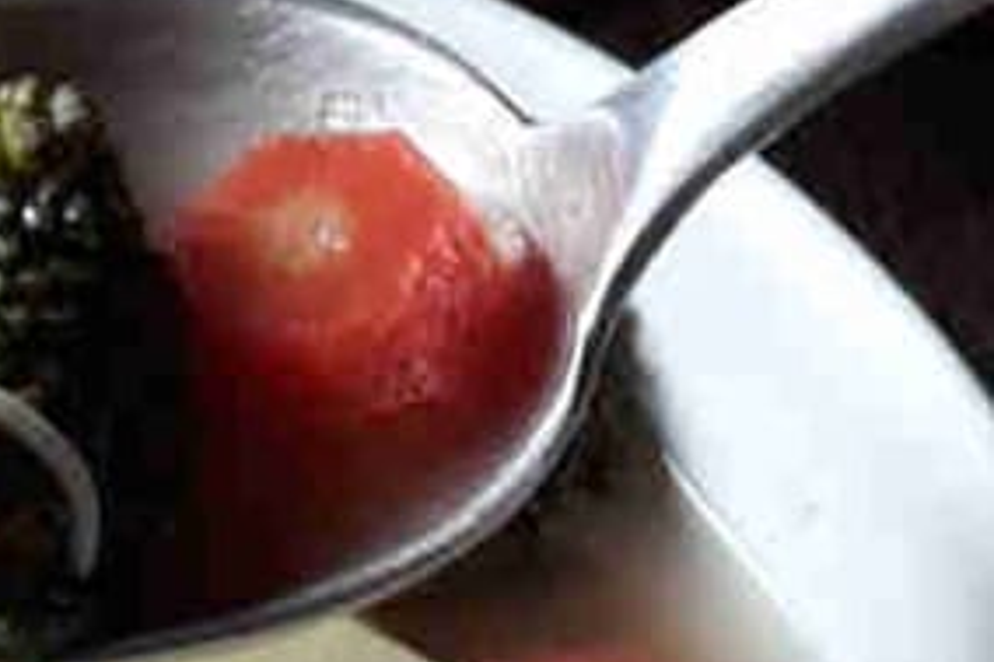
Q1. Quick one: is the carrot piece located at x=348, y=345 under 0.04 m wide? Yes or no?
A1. Yes

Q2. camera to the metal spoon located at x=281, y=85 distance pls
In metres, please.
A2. About 0.346 m

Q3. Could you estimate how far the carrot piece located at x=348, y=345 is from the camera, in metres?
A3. About 0.335 m

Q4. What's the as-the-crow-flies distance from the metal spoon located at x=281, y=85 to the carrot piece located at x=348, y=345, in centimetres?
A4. About 1.7 cm

